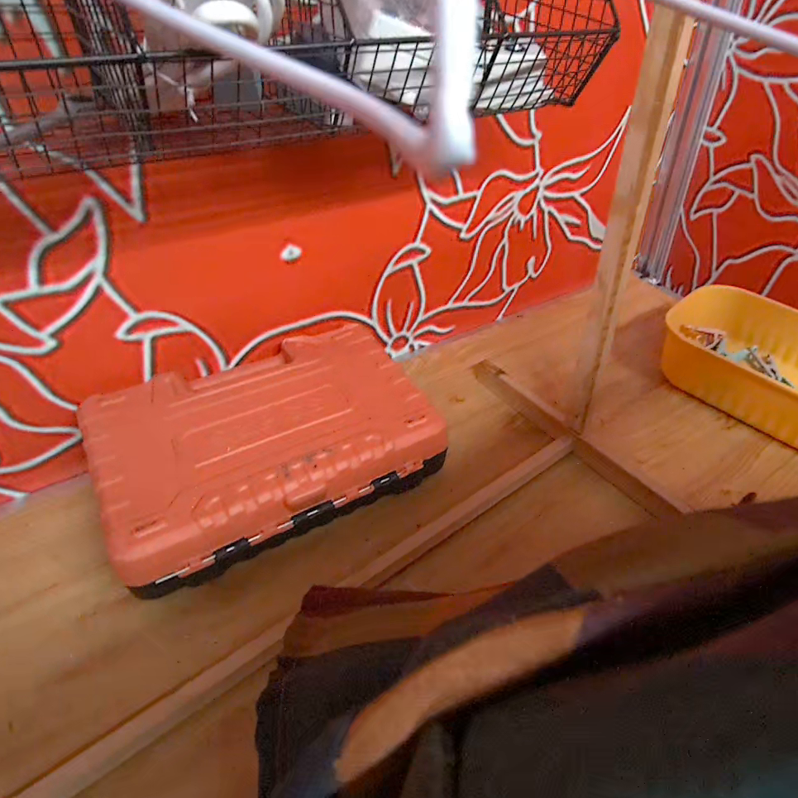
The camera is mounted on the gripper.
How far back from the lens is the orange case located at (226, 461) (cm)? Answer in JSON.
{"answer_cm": 43.3}

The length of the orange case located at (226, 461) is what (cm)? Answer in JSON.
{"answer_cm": 26.2}

